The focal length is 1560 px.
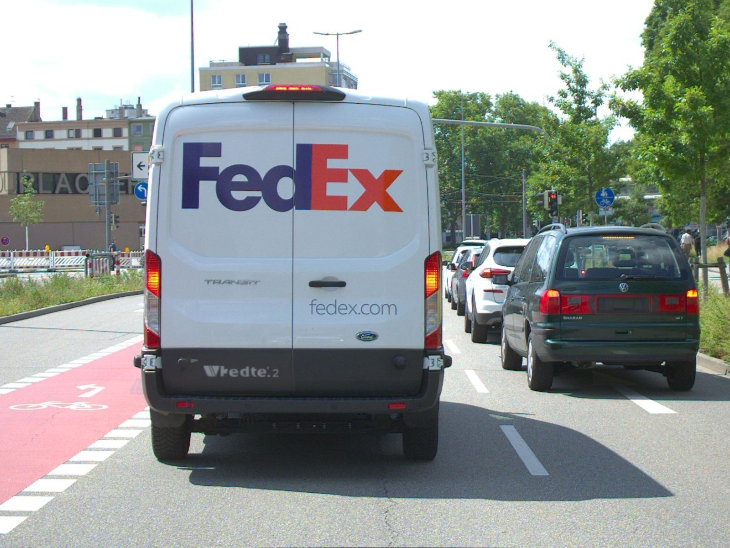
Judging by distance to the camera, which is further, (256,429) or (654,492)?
(256,429)

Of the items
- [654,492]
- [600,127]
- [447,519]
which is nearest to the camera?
[447,519]

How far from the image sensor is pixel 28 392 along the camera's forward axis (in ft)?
52.5

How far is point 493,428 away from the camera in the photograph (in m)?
13.2

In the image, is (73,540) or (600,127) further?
(600,127)

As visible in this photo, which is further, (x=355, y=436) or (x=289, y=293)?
(x=355, y=436)

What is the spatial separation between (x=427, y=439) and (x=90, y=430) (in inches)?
135

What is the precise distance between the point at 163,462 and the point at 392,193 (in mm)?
2211

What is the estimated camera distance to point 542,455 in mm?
11492

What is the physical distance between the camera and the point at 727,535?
8.41 meters

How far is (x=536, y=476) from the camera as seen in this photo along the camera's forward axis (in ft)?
34.2

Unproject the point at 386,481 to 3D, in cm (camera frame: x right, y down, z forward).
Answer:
(14, 134, 1019)

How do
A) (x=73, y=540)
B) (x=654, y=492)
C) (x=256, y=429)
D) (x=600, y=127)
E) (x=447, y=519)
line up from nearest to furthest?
(x=73, y=540)
(x=447, y=519)
(x=654, y=492)
(x=256, y=429)
(x=600, y=127)

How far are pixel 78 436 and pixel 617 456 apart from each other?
427 centimetres

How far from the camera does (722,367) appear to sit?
1951cm

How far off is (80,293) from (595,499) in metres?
28.1

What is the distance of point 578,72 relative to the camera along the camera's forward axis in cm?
3869

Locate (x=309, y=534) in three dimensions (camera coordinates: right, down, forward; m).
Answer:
(-0.30, 1.39, 8.41)

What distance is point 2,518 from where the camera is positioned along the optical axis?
8779 millimetres

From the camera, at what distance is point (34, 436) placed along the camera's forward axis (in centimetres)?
1236

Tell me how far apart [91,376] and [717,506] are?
33.5 ft

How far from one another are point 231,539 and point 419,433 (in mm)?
2101

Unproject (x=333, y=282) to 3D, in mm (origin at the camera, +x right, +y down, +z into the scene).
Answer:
(-204, 56, 10022)
